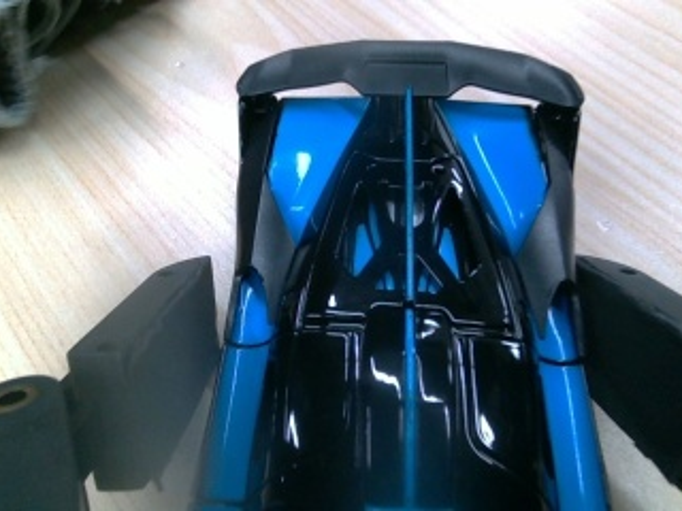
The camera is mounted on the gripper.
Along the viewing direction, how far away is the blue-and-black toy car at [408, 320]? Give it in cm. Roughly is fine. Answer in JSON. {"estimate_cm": 7}
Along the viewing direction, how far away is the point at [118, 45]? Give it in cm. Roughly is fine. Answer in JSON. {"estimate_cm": 15}
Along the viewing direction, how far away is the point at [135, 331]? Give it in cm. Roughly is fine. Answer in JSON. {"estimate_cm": 6}
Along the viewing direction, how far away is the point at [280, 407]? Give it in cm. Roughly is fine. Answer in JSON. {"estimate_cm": 6}
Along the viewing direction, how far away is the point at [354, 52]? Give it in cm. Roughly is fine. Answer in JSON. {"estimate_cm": 9}
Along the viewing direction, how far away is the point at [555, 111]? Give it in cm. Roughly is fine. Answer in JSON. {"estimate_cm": 8}
